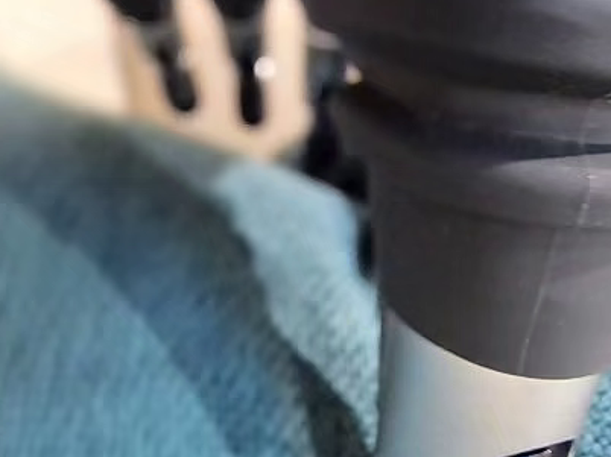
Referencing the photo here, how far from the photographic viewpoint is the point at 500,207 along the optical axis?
0.059 m

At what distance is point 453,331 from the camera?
6.9 centimetres

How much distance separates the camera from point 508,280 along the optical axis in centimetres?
6.2

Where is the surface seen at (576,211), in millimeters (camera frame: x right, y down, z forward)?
(33, -2, 57)

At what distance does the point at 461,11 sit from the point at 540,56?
1.1 cm

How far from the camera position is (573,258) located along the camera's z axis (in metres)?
0.060

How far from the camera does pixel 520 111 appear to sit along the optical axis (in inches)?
2.29

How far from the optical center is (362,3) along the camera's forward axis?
2.51 inches

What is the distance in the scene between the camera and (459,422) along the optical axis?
0.076 meters

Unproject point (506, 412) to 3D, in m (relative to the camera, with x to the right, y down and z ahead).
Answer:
(0.030, 0.027, 0.072)

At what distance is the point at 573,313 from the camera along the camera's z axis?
6.3 cm

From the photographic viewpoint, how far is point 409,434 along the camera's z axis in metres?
0.083

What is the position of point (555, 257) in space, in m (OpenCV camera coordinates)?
(0.032, 0.004, 0.060)
